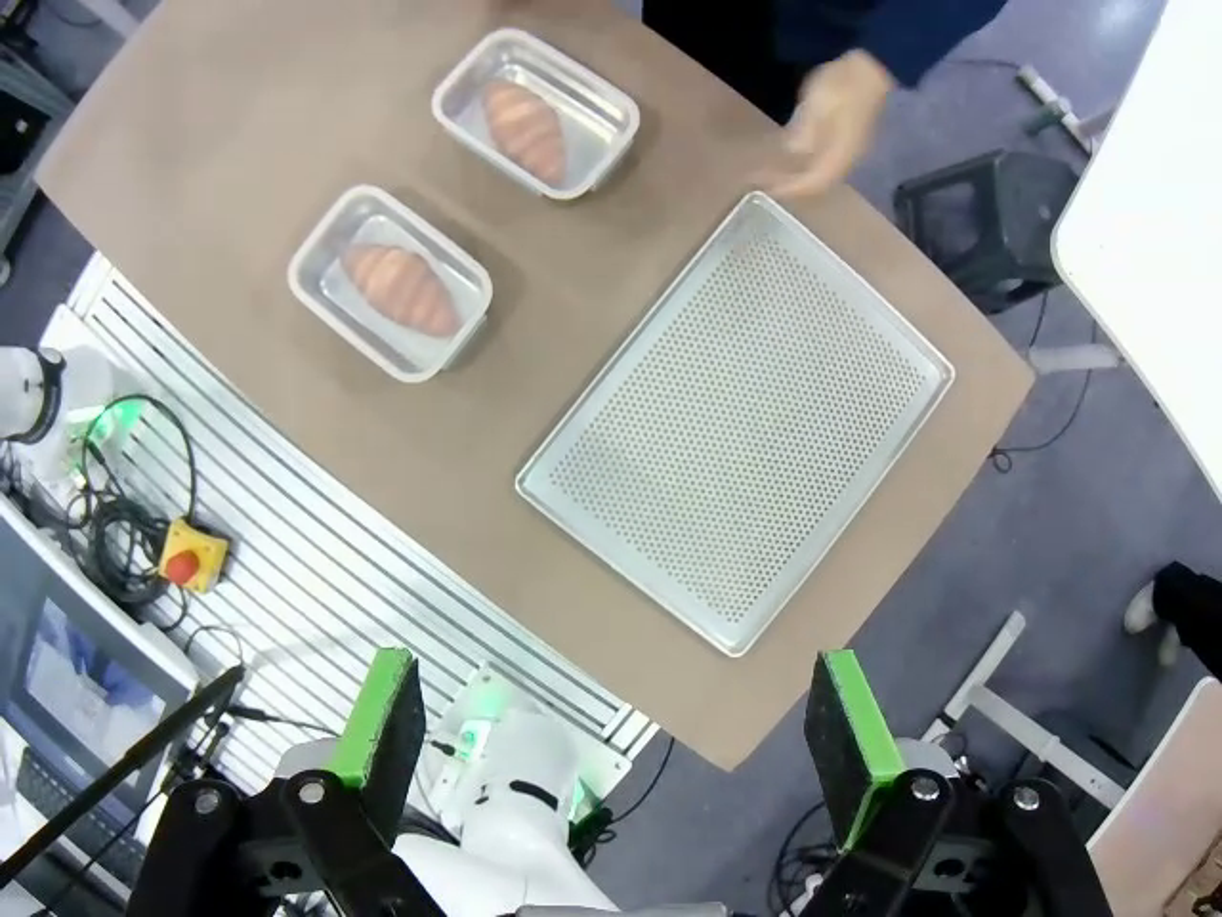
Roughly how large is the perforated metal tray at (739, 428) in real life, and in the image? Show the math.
Actual size: about 40.9 cm
Edges: (624, 573), (861, 278)
Size in the image = sqrt((861 - 624)^2 + (573 - 278)^2) = 378 px
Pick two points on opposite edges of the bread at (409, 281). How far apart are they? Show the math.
Actual size: about 6.7 cm
Edges: (380, 311), (428, 264)
Size in the image = sqrt((428 - 380)^2 + (311 - 264)^2) = 67 px
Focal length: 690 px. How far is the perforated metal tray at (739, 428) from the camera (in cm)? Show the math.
Depth = focal length * actual size / size in the image = 690 * 40.9 / 378 = 74.7 cm
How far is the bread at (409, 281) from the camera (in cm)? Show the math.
Depth = focal length * actual size / size in the image = 690 * 6.7 / 67 = 69.0 cm
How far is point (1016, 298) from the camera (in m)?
1.47
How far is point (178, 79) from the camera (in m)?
0.64
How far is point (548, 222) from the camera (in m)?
0.68
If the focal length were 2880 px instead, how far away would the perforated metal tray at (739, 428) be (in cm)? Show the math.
Depth = focal length * actual size / size in the image = 2880 * 40.9 / 378 = 311.6 cm
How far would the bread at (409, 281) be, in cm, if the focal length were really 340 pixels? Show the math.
Depth = focal length * actual size / size in the image = 340 * 6.7 / 67 = 34.0 cm
